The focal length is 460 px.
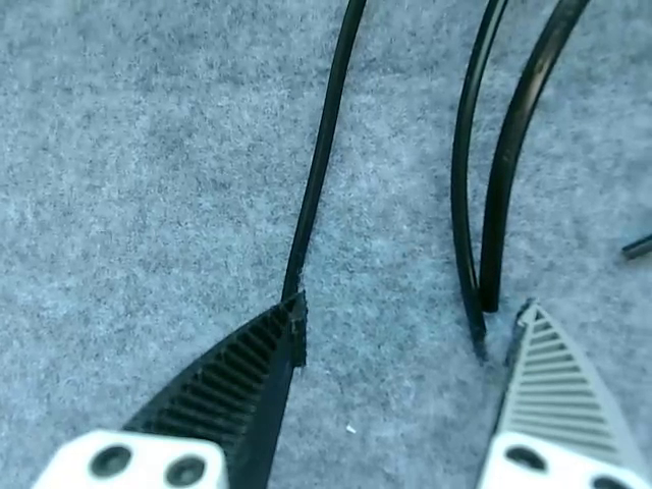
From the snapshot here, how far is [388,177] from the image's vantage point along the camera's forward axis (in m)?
0.137

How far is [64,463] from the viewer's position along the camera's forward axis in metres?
0.071

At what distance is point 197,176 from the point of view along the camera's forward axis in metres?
0.159

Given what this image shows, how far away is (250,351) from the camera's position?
10.4 centimetres

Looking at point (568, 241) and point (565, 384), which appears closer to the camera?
point (565, 384)

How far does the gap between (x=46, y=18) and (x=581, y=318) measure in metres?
0.221

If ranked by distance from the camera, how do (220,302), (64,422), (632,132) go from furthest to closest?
(64,422) → (220,302) → (632,132)

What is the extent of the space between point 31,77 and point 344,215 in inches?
5.78

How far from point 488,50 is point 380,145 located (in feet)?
0.124

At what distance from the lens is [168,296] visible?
0.160 metres

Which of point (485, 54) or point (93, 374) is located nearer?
point (485, 54)

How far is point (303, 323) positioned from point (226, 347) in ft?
0.079

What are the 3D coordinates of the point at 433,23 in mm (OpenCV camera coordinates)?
(32, -64, 134)

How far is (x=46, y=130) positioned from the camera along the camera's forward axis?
0.604ft

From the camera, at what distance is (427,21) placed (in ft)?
0.443

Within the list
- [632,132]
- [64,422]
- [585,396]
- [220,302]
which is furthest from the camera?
[64,422]

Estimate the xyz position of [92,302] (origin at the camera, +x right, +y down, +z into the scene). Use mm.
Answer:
(-87, 21, 172)

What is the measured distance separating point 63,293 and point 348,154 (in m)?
0.123

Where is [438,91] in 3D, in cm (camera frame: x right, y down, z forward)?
(3.3, -4.4, 13.3)

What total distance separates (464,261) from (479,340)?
23 millimetres

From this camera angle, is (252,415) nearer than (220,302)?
Yes

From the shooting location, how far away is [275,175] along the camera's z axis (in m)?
0.149

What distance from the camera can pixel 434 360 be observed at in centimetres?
13.1
